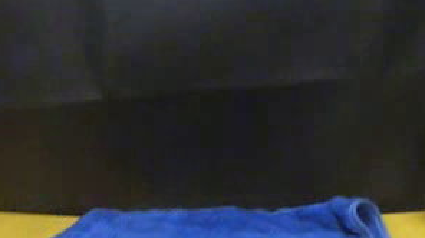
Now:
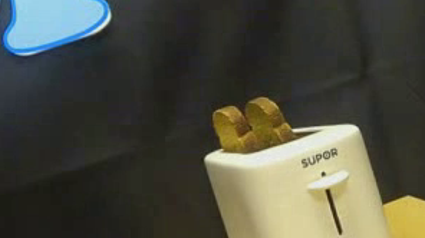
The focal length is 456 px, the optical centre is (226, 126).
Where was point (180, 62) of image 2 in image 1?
[420, 0]
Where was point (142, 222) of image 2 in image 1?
[333, 158]
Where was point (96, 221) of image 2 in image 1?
[289, 147]
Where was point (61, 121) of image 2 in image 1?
[283, 31]
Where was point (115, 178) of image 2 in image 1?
[324, 105]
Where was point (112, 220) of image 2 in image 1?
[307, 149]
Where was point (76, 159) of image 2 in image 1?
[289, 76]
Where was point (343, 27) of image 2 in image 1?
out of view
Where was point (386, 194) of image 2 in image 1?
out of view
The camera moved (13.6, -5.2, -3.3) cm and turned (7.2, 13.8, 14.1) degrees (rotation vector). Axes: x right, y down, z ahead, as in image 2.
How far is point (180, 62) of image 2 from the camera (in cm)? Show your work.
Same point in image 1: (420, 0)
Lens distortion: too large to triangulate
Depth by eye ≈ 62.9 cm
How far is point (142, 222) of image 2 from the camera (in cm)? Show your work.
Same point in image 1: (333, 158)
Lens distortion: too large to triangulate
Depth by eye ≈ 61.2 cm
